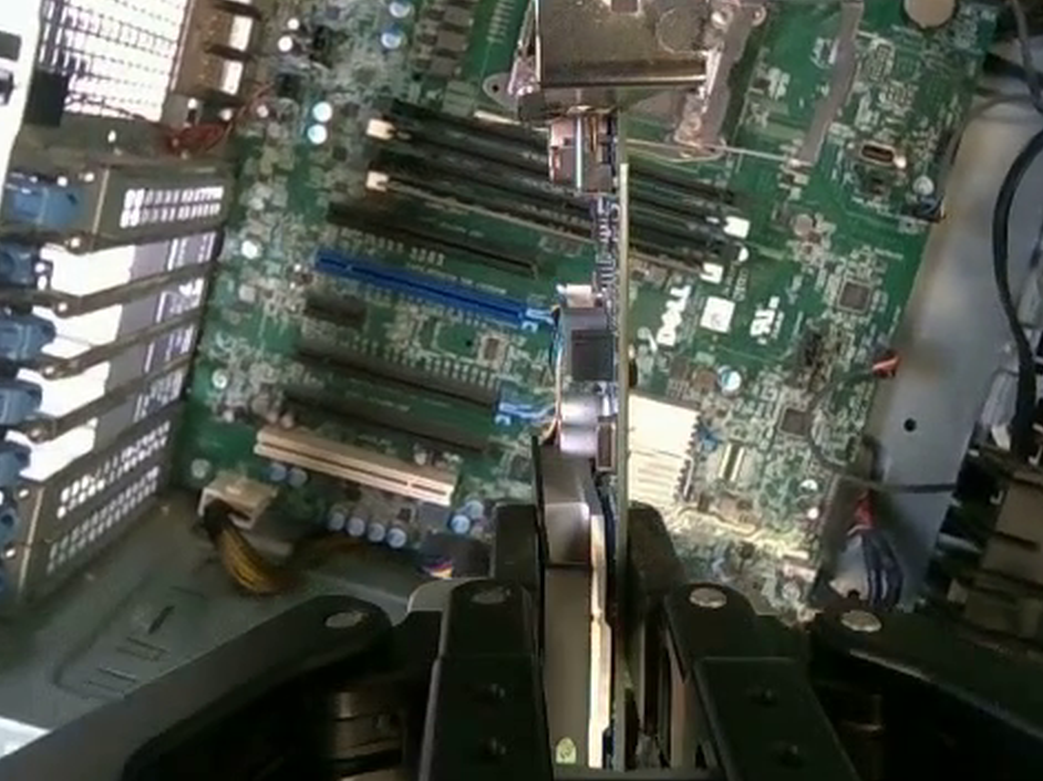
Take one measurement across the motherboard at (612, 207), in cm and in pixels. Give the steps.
Actual size ≈ 28.8 cm
Endpoints: (240, 110), (910, 286)
Apparent size = √((910 - 240)² + (286 - 110)²) = 693 px
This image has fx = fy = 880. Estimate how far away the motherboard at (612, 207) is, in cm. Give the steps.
Distance from the camera = focal length × actual size / apparent size = 880 × 28.8 / 693 = 36.6 cm
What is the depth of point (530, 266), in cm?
36.1
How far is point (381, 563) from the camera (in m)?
0.37
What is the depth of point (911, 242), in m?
0.36
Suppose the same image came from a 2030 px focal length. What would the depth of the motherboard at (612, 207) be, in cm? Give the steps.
Distance from the camera = focal length × actual size / apparent size = 2030 × 28.8 / 693 = 84.4 cm
